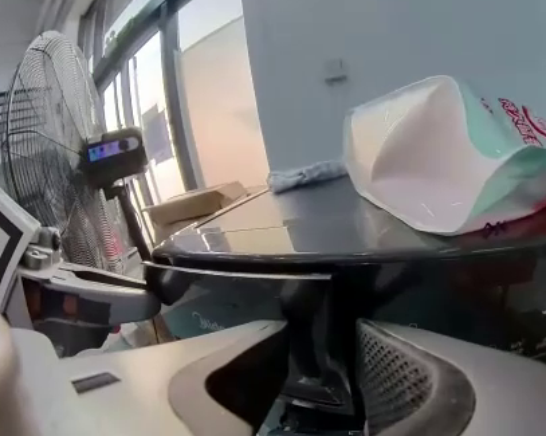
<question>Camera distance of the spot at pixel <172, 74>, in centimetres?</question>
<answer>Approximately 150.7 centimetres.</answer>
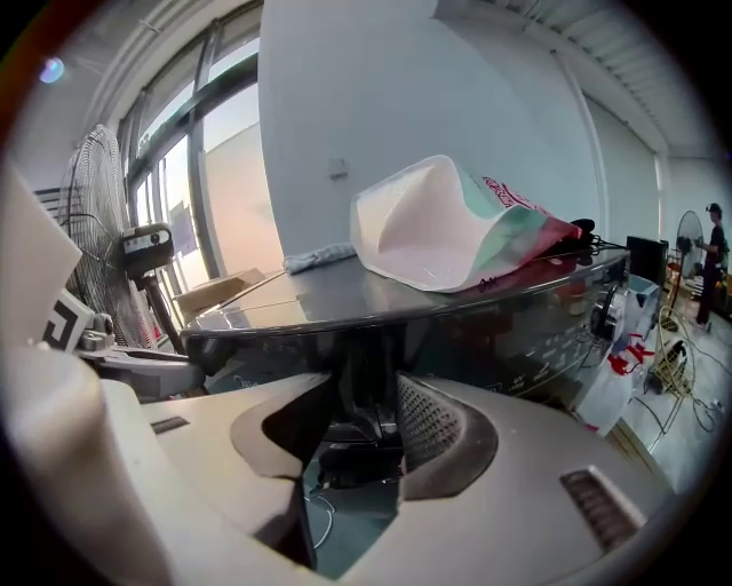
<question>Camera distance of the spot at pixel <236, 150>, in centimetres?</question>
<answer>Approximately 97.5 centimetres.</answer>
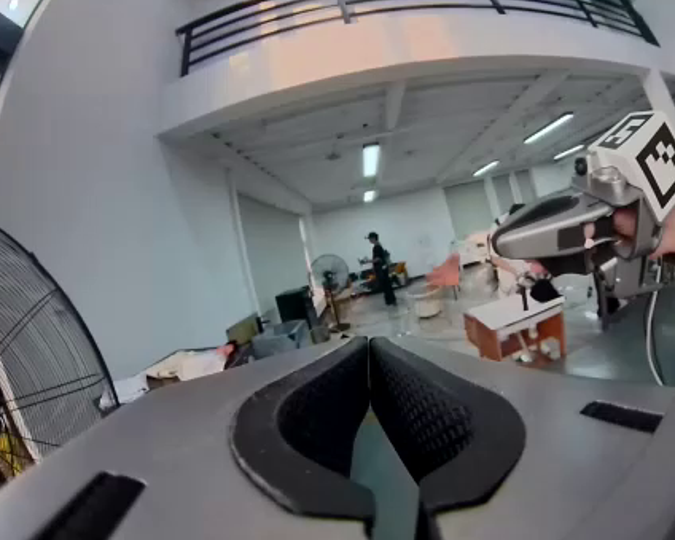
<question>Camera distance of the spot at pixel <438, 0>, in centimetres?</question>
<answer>Approximately 118.7 centimetres.</answer>
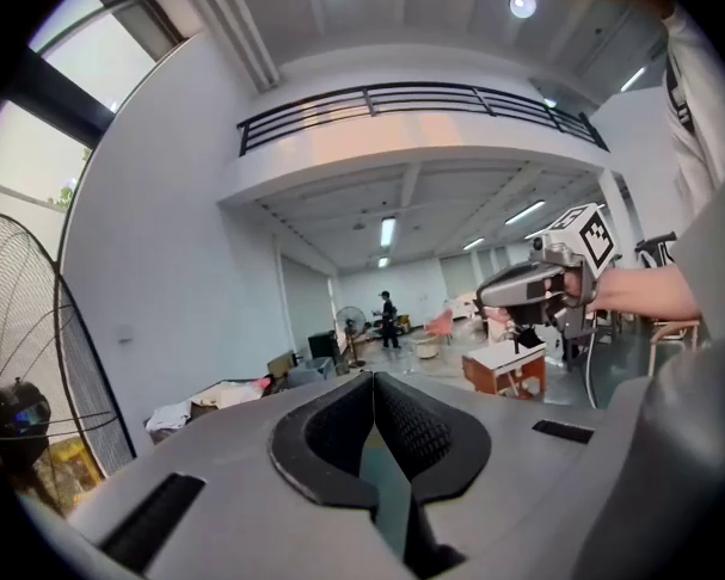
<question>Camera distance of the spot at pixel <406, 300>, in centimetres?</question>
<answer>Approximately 512.5 centimetres.</answer>
